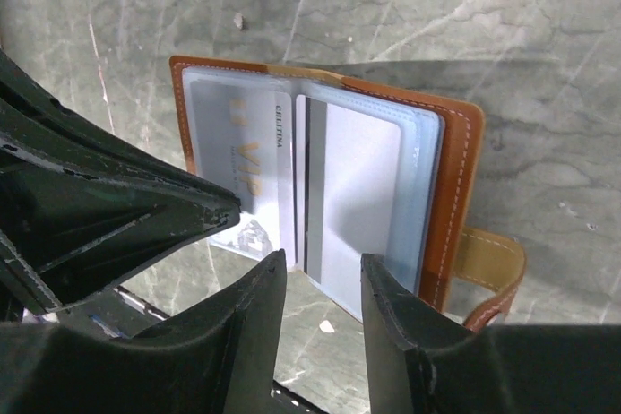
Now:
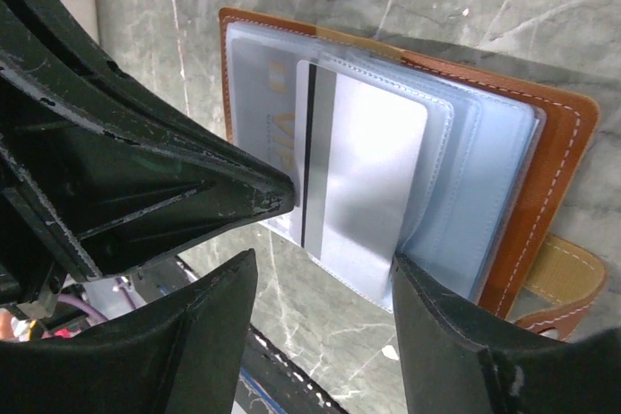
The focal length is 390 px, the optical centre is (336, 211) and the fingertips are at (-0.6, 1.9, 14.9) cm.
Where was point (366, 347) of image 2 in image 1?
[305, 327]
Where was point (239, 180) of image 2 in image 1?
[189, 201]
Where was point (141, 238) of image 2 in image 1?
[95, 265]
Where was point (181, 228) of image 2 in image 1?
[134, 251]
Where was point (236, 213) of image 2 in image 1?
[187, 231]
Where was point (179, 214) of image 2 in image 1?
[134, 238]
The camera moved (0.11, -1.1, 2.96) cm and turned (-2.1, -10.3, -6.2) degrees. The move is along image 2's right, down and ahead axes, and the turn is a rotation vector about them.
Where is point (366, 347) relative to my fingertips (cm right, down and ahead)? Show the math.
Same point in image 1: (305, 327)
Lens distortion: small
With the camera's turn undone = (305, 327) rotated by (2.1, 10.3, 6.2) degrees = (364, 311)
Disparity in y = 311 − 347 = -36 px
Pixels from centre = 311 − 211 = 100 px
Depth = (focal length × move down − pixels from centre × move ahead) ÷ disparity = (390 × (-1.1) − 100 × 2.96) ÷ (-36) = (-429 − 296) ÷ (-36) = -725 ÷ (-36) = 20.1 cm
Right of the camera = (x − centre x) × depth ÷ focal length = (366 − 336) × 20.1 ÷ 390 = 1.5 cm
Down from the camera = (y − centre y) × depth ÷ focal length = (347 − 211) × 20.1 ÷ 390 = 7.0 cm
Offset = (right, down, depth) − fingertips = (1.5, 7.0, 20.1) − (-0.6, 1.9, 14.9) = (2.1, 5.1, 5.2) cm
Would closing now pinch that exact spot? no
